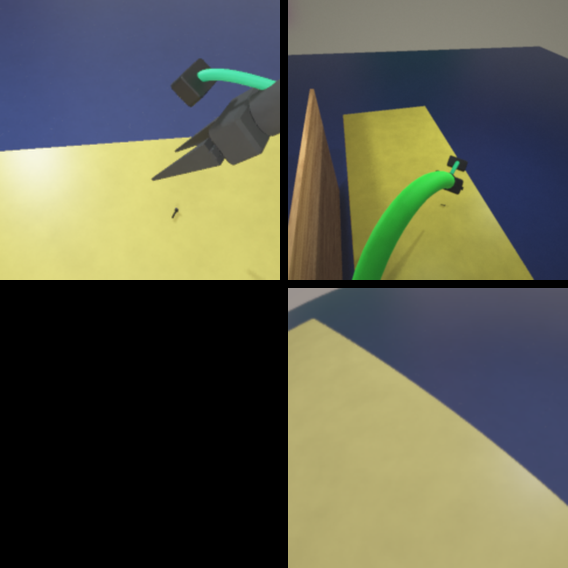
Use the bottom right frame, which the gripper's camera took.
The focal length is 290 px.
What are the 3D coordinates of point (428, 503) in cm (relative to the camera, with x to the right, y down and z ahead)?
(0.0, 7.3, 26.8)

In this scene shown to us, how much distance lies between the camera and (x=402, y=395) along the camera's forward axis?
40.0 cm

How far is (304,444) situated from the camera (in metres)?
0.362

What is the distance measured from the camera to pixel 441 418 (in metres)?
0.354

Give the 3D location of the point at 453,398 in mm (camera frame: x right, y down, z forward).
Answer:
(135, -160, 1520)

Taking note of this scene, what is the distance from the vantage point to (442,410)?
1.195 ft

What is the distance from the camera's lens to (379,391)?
0.417 meters

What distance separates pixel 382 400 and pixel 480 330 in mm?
1895

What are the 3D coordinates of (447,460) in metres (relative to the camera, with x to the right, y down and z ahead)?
(0.020, 0.035, 0.304)

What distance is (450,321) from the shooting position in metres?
2.284

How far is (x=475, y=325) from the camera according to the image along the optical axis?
7.137 feet

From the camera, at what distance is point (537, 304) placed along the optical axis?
245.2 centimetres

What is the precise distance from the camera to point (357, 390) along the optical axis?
43.0cm
